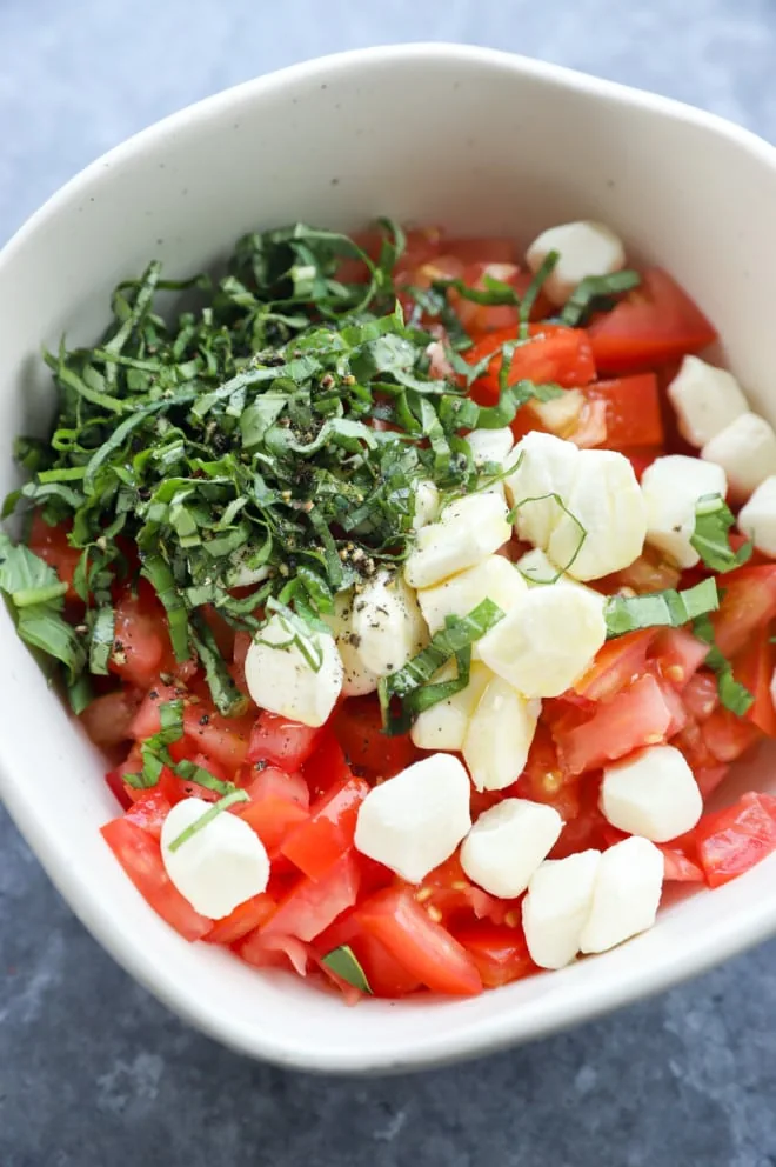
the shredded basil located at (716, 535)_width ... 8 millimetres.
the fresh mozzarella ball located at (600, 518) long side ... 22 millimetres.
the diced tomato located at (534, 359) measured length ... 22 millimetres.
